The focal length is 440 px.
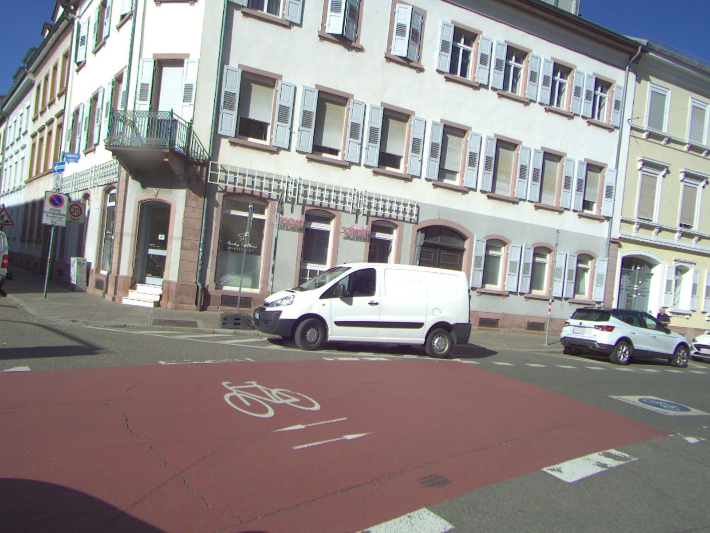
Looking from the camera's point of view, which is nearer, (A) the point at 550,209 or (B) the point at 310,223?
(B) the point at 310,223

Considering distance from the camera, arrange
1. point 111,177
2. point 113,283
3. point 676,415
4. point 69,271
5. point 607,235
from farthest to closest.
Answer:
1. point 607,235
2. point 69,271
3. point 111,177
4. point 113,283
5. point 676,415

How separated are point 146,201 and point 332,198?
5671 mm

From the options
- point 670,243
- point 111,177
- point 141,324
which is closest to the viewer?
point 141,324

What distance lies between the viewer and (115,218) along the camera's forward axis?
13.1 meters

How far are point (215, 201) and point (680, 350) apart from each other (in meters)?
14.6

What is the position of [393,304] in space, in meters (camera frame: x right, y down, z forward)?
(0.81, 0.78, 9.33)

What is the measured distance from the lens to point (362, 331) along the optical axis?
9063 mm

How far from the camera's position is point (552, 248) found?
1818cm

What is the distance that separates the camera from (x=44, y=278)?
20.0 meters

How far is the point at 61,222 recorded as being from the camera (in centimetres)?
1234

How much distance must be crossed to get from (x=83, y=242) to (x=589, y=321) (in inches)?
702

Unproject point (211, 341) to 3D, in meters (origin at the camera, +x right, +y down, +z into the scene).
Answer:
(-2.89, 1.45, 8.65)

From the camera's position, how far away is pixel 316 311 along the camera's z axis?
28.6 ft

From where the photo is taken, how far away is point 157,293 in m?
12.7

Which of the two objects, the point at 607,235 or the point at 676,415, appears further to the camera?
the point at 607,235

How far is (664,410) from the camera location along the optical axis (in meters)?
7.39

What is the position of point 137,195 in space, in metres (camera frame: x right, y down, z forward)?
(-6.50, -2.04, 12.81)

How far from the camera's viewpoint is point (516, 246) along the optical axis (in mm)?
17318

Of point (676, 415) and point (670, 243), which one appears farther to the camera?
point (670, 243)

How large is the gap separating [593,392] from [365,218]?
866 centimetres

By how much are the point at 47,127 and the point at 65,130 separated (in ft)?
16.7

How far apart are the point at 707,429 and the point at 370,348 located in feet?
19.5
